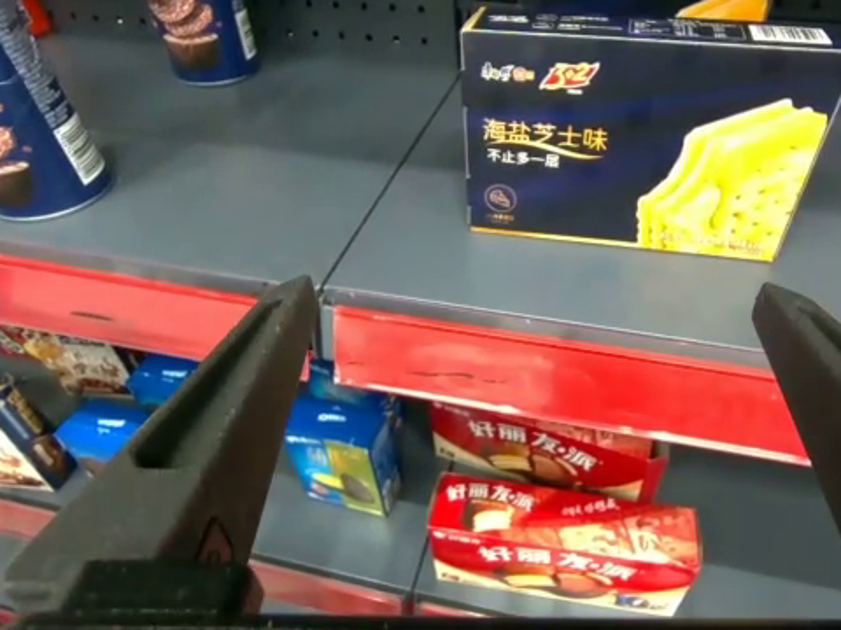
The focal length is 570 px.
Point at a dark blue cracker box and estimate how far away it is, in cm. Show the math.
Position in the image: (656, 158)
Edge pixels: (465, 131), (829, 131)
Apparent size = 829 - 465 = 364 px
True size ≈ 17.2 cm
Depth = focal length * true size / apparent size = 570 * 17.2 / 364 = 26.9 cm
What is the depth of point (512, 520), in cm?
52.1
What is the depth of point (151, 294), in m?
0.299
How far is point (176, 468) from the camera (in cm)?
7.7
